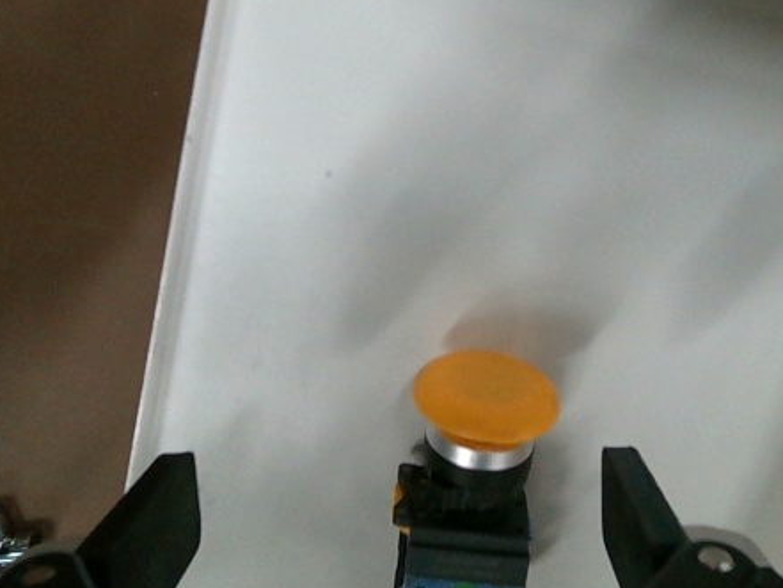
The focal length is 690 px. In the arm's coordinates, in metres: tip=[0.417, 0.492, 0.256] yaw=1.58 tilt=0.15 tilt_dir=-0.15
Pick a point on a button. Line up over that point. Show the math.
Button: at (476, 466)
Spot straight below the gripper: (408, 399)
Error right in the picture ≈ 0.019 m
Error up in the picture ≈ -0.013 m
Picture right, in the arm's axes = (cos(yaw), sin(yaw)) = (cos(1.58), sin(1.58)) = (-0.009, 1.000)
Picture up, in the arm's axes = (-sin(yaw), cos(yaw)) = (-1.000, -0.009)
Move = error right * picture right + error up * picture up = 0.019 * (-0.009, 1.000) + (-0.013) * (-1.000, -0.009) = (0.013, 0.019) m
Goal = tip + move = (0.417, 0.492) + (0.013, 0.019) = (0.430, 0.511) m
Distance to move = sqrt(0.013^2 + 0.019^2) = 0.023 m
Already lined up (within 0.02 m)? 0.023 >= 0.02, so no
